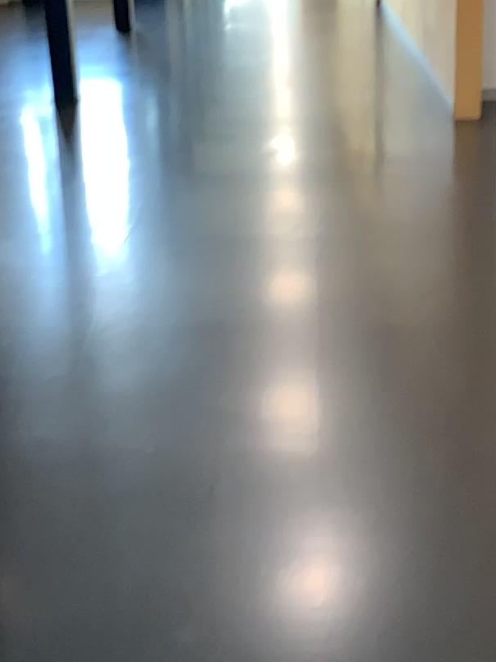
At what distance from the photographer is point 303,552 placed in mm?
3017

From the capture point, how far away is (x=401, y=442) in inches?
140

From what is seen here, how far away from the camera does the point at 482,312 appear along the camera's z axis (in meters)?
4.48

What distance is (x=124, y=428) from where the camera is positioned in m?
3.70

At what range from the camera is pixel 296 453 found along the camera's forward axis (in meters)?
3.50

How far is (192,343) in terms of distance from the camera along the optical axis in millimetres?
4279
